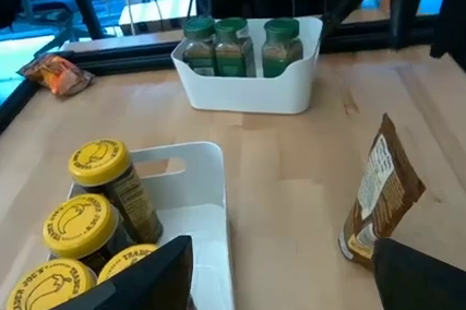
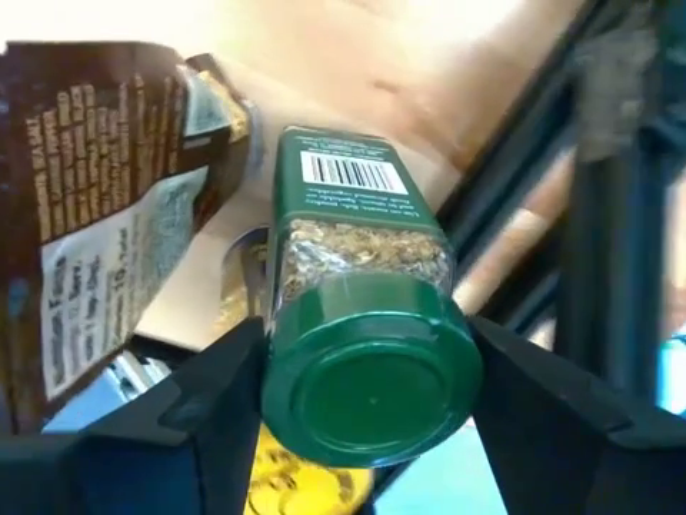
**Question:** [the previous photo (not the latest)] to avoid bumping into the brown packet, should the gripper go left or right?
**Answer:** left

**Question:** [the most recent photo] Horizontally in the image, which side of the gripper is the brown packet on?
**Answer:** left

